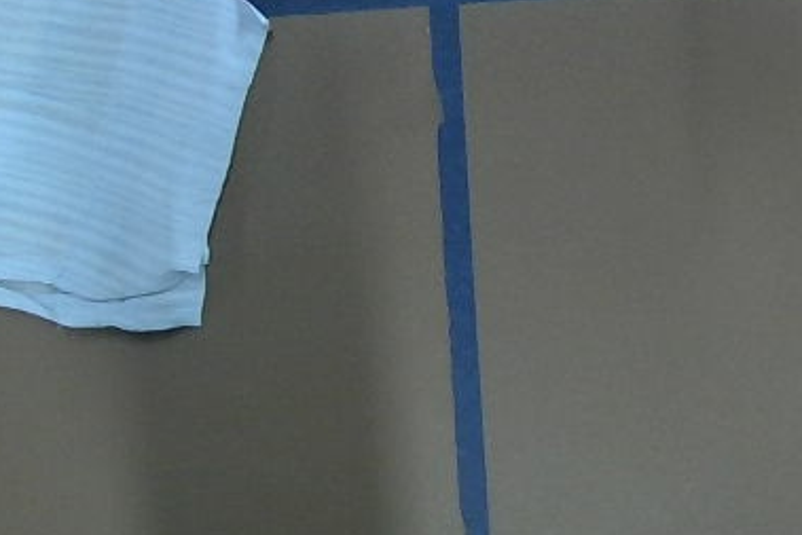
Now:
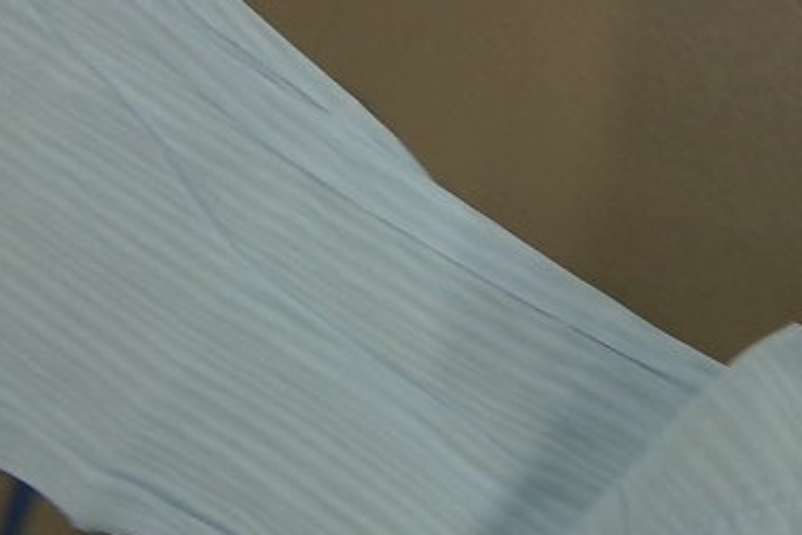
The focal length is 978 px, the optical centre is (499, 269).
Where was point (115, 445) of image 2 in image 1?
out of view
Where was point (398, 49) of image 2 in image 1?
out of view
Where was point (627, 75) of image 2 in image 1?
out of view
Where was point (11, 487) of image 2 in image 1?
out of view
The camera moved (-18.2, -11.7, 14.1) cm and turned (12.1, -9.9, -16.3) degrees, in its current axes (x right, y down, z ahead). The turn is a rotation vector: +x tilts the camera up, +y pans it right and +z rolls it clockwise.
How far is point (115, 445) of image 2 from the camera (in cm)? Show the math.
Same point in image 1: out of view, so can't triangulate
Estimated depth ≈ 27.1 cm
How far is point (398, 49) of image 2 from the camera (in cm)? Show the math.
Same point in image 1: out of view, so can't triangulate
Estimated depth ≈ 27.8 cm
